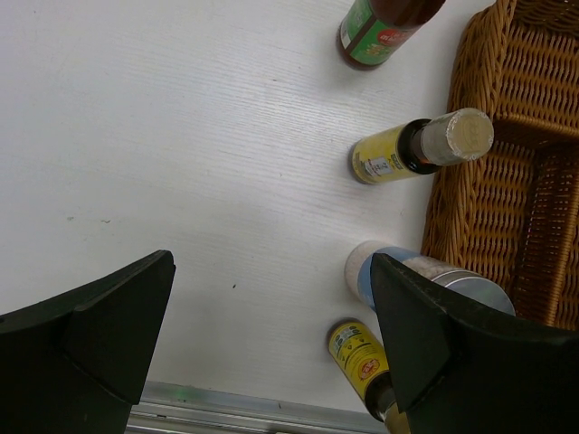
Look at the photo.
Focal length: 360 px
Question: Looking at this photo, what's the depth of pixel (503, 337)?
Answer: 6.1cm.

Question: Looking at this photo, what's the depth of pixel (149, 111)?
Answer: 31.1cm.

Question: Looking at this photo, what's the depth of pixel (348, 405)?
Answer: 34.8cm.

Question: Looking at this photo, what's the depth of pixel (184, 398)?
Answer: 33.2cm.

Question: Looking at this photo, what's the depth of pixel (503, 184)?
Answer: 34.6cm.

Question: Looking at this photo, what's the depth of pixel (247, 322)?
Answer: 33.2cm.

